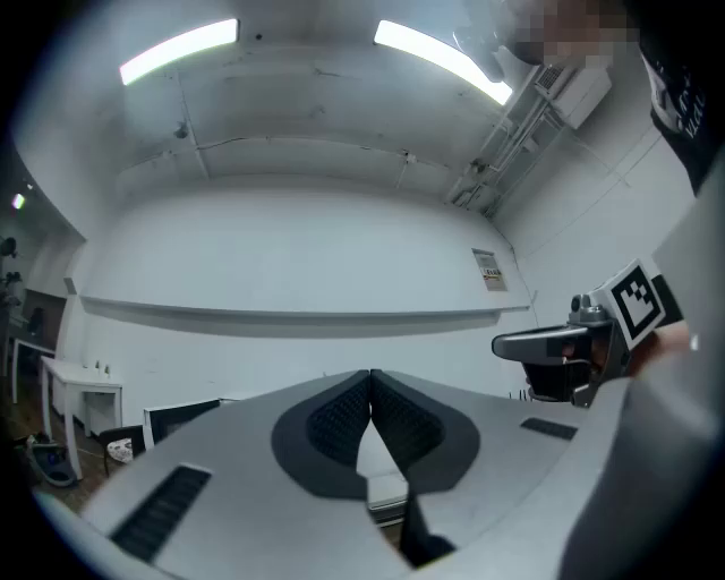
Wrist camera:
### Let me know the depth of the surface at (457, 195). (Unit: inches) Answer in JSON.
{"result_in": 82}

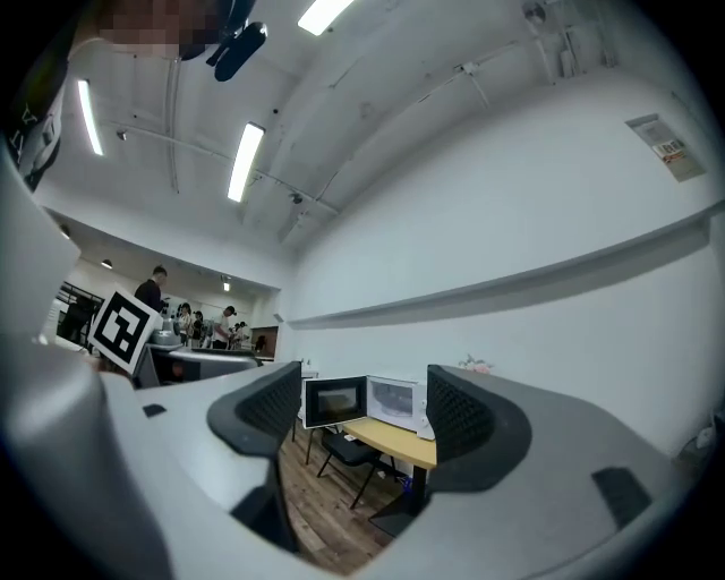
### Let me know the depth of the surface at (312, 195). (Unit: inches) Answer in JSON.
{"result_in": 96}

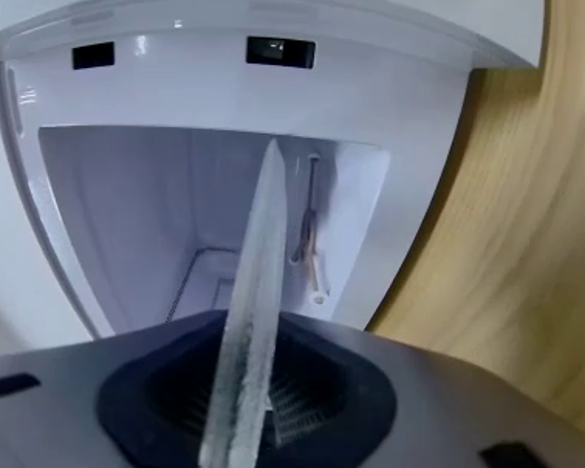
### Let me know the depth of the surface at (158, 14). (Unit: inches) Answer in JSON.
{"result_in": 2}

